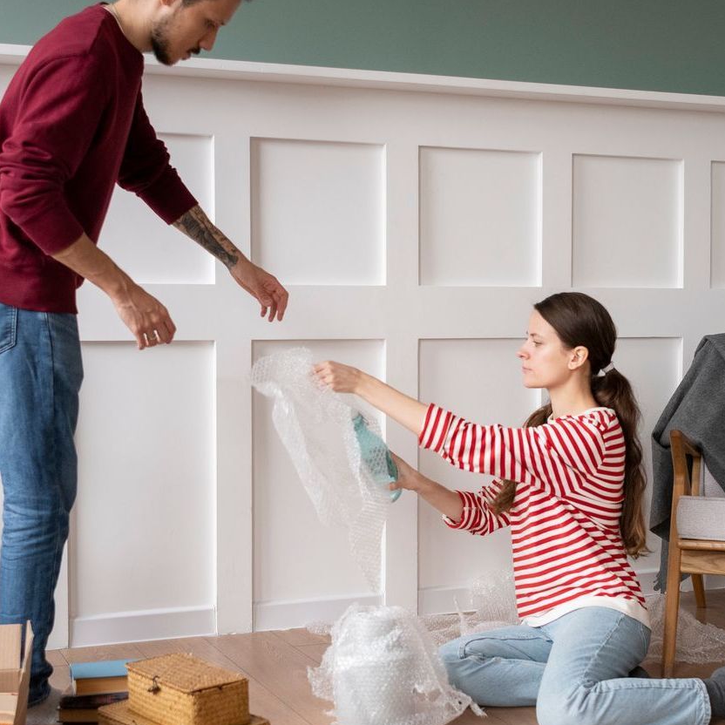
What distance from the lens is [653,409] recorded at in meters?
3.30

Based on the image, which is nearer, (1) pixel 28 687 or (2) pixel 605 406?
(1) pixel 28 687

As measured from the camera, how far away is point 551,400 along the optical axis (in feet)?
8.58

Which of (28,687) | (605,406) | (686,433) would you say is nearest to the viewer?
(28,687)

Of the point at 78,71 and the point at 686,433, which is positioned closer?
the point at 78,71

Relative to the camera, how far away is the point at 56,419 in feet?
6.93

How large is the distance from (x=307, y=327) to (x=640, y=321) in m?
0.96

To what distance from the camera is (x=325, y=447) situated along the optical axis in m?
2.42

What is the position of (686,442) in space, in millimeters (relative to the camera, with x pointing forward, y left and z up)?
(2796, -746, -185)

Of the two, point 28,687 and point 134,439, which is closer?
point 28,687

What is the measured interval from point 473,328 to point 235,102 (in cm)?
83

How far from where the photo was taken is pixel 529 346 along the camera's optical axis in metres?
2.45

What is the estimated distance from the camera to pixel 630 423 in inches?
94.3

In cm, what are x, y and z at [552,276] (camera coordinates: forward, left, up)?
(316, -49, 22)

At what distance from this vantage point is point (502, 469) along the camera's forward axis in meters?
2.33

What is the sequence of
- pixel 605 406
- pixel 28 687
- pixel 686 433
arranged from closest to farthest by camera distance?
pixel 28 687 < pixel 605 406 < pixel 686 433

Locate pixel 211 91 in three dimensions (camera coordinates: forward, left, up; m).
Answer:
(2.77, 0.35, 0.63)

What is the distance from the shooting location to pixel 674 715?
2.16 metres

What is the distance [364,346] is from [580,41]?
40.6 inches

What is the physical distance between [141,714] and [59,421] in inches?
21.8

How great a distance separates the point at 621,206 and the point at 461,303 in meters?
0.56

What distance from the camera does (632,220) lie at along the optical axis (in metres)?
3.27

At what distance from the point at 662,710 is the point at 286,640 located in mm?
969
